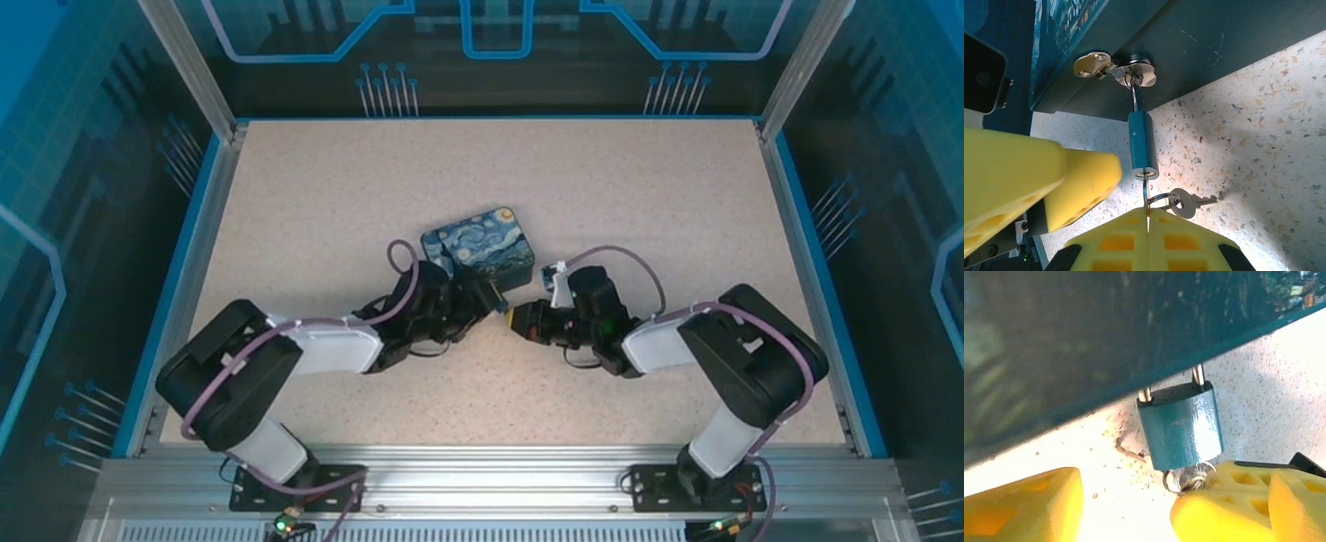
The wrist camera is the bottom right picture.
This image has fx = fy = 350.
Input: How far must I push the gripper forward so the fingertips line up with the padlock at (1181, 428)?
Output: Close to 0.8in.
